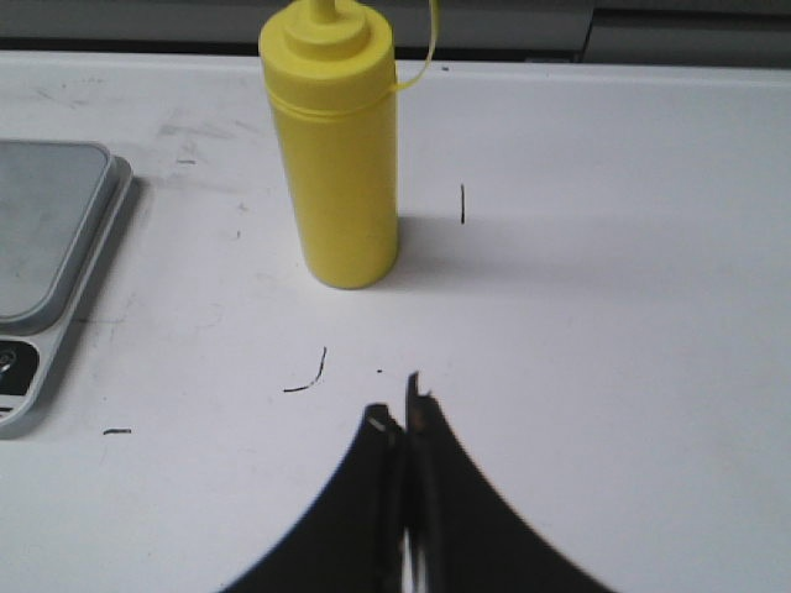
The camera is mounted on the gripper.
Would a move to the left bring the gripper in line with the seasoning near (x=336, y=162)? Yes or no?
yes
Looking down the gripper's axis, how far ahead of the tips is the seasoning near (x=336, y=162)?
19.9 cm
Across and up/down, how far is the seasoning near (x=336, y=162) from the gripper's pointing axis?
left by 3.1 cm, up by 2.2 cm
